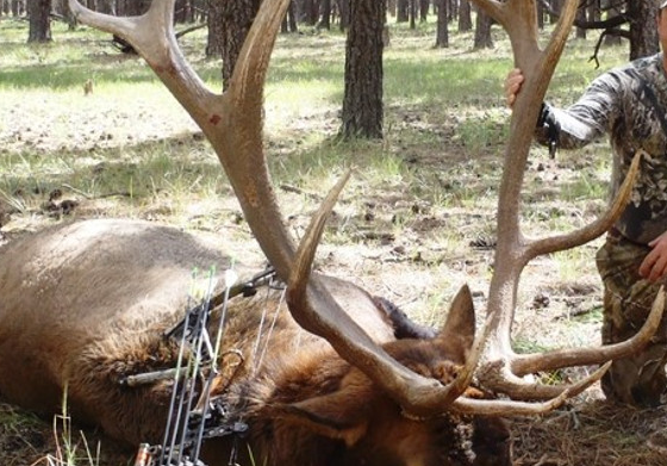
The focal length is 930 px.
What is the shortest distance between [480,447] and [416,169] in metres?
5.90

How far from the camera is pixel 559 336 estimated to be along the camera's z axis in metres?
4.63

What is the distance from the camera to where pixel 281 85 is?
1576cm

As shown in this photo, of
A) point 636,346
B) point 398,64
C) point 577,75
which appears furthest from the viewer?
point 398,64

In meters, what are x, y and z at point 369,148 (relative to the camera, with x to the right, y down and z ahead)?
(0.38, -0.87, 9.52)

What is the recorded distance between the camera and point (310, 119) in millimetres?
11993

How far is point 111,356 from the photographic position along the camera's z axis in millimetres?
3808

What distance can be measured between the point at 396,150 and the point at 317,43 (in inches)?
869

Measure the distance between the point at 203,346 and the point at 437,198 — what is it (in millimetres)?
4208

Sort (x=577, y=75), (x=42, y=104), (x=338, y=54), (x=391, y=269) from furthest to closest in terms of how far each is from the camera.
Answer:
(x=338, y=54), (x=577, y=75), (x=42, y=104), (x=391, y=269)

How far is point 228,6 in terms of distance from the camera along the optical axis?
1015 centimetres

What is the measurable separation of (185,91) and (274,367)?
1.04 meters

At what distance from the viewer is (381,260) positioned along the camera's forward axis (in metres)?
5.99

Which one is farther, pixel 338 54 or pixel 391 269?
pixel 338 54

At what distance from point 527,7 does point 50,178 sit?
586 centimetres

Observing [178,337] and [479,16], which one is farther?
[479,16]

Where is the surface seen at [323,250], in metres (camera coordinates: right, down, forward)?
(-0.06, 0.12, 6.17)

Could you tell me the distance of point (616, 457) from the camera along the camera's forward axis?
3.59 meters

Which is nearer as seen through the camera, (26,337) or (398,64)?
(26,337)

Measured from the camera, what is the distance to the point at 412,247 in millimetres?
6275

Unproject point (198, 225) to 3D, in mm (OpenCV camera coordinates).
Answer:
(-971, -56, 6870)

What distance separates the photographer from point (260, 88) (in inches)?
124

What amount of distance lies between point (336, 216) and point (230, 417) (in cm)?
389
